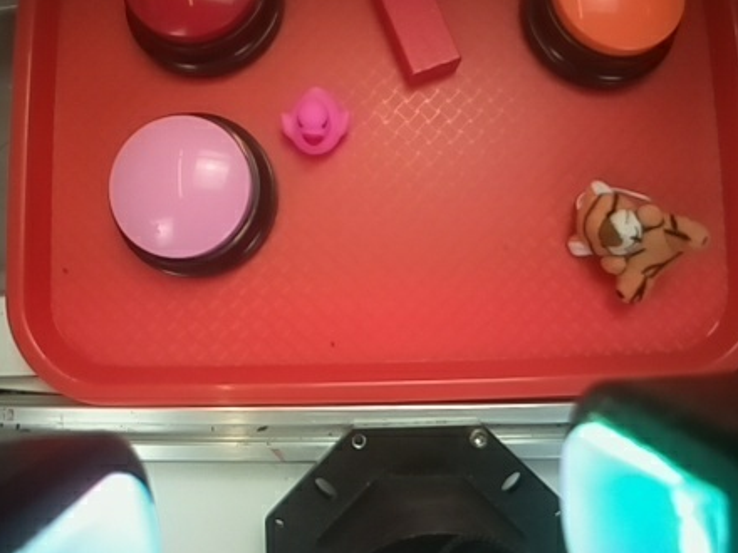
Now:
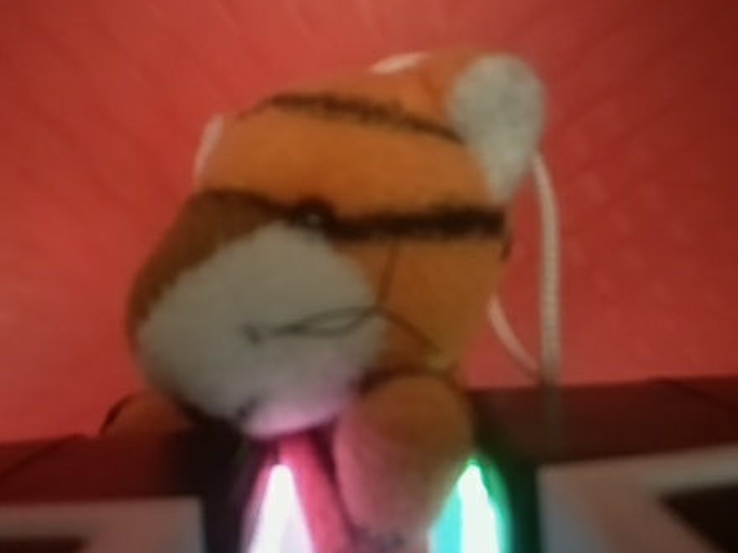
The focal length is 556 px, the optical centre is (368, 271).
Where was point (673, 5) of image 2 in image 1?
[643, 115]
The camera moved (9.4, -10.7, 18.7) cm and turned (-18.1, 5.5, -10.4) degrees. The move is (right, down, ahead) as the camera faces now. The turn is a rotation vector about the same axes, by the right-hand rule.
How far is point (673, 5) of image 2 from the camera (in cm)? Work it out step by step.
Same point in image 1: (643, 115)
Lens distortion: too large to triangulate
Depth ≈ 9.4 cm
